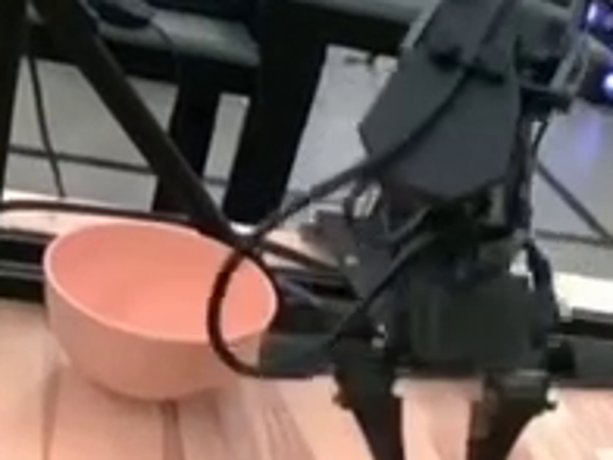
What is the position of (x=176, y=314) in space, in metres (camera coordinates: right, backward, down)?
(-0.090, -0.693, 0.059)

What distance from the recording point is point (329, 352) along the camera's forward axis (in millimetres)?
489

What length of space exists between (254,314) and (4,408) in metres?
0.171

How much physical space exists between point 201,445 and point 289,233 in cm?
34.4

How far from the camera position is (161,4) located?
1272 mm

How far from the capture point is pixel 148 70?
1204 millimetres

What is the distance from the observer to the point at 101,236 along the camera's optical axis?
0.685 m

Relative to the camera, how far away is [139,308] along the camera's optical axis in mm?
690

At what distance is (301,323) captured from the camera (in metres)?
0.786

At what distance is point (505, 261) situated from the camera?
0.477m

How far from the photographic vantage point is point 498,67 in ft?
1.448

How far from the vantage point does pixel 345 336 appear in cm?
50.1

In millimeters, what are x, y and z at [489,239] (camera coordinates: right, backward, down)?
(82, -476, 6)

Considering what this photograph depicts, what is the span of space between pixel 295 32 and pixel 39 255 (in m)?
0.585

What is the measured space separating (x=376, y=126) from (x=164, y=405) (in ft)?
0.946

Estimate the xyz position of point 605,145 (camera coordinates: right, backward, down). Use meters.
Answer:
(1.348, -4.871, -0.365)
